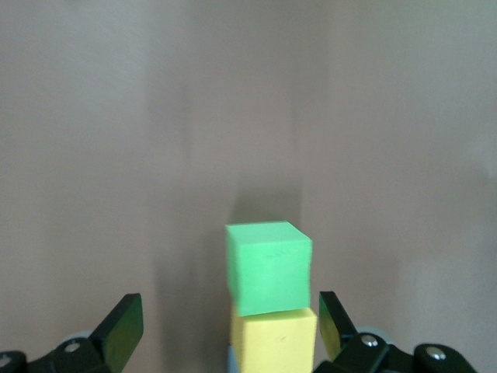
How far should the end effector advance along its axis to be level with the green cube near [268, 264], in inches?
2.6
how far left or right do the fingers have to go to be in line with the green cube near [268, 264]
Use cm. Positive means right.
+2.5
